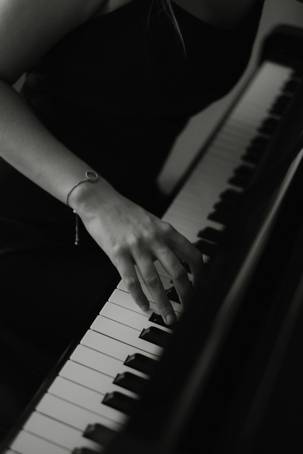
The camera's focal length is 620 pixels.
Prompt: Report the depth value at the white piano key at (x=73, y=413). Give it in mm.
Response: 514 mm.

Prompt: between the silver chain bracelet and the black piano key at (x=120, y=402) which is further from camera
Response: The silver chain bracelet.

